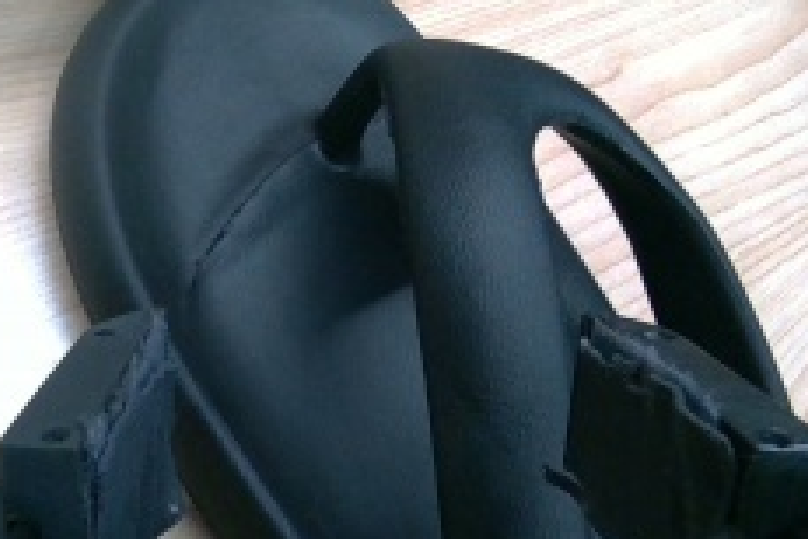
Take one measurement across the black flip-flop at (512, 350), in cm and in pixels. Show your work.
Actual size ≈ 11.8 cm
Edges: (206, 521), (714, 239)
Size in pixels = √((714 - 206)² + (521 - 239)²) = 581 px
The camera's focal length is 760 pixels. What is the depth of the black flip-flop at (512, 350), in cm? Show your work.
Distance = focal length · actual size / size in pixels = 760 · 11.8 / 581 = 15.4 cm
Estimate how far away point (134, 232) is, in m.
0.150
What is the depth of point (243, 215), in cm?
16.4
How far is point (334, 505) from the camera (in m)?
0.147
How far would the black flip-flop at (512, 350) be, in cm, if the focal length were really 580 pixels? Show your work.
Distance = focal length · actual size / size in pixels = 580 · 11.8 / 581 = 11.8 cm
